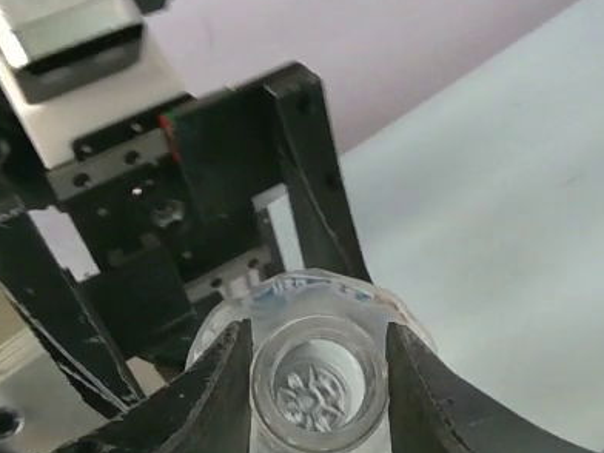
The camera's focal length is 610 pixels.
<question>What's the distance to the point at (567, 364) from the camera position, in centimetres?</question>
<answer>Around 47.0 cm.</answer>
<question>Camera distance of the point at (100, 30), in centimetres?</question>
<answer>Roughly 19.3 cm.</answer>
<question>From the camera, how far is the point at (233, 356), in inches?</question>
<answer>It's roughly 4.7 in from the lens.</answer>
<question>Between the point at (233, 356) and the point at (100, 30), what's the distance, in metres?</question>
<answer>It's about 0.124 m.</answer>
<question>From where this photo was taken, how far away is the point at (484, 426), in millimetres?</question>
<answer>Depth: 81 mm.</answer>
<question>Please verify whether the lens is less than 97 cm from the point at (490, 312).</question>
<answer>Yes.</answer>
